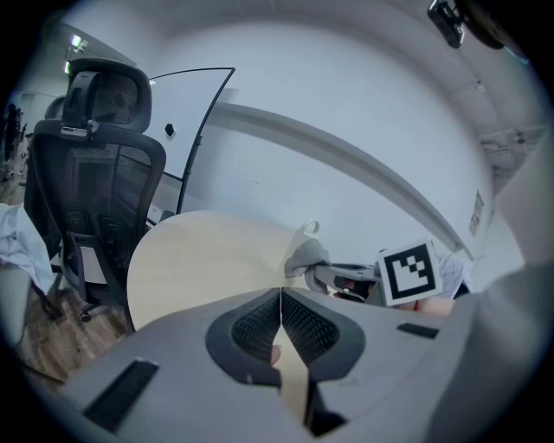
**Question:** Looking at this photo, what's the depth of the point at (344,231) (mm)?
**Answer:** 963 millimetres.

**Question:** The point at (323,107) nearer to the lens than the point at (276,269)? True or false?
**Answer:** false

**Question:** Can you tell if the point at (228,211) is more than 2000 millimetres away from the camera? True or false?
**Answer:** false

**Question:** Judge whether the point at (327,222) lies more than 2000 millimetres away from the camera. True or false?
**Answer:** false

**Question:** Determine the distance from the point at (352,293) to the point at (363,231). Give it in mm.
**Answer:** My estimate is 975 millimetres.

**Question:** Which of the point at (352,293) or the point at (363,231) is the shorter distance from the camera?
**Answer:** That would be the point at (352,293).

